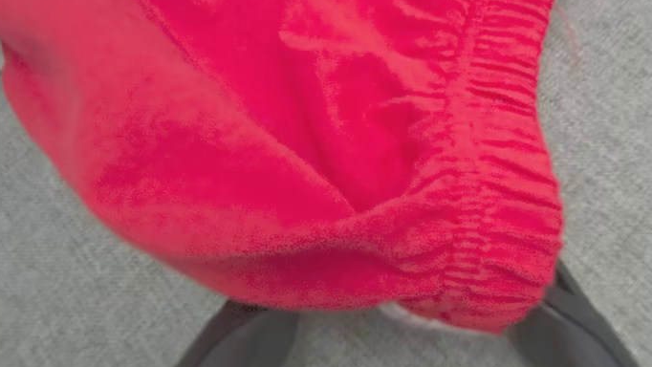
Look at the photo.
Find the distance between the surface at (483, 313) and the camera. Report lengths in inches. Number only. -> 3
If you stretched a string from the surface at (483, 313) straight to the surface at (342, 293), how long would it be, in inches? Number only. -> 1
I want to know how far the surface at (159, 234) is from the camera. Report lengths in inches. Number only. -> 3
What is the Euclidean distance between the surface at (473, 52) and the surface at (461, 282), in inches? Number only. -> 2
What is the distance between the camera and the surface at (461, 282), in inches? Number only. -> 3
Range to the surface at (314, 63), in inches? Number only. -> 4
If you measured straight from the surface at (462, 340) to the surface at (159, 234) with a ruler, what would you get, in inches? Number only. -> 2
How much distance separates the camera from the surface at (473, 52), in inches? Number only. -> 4
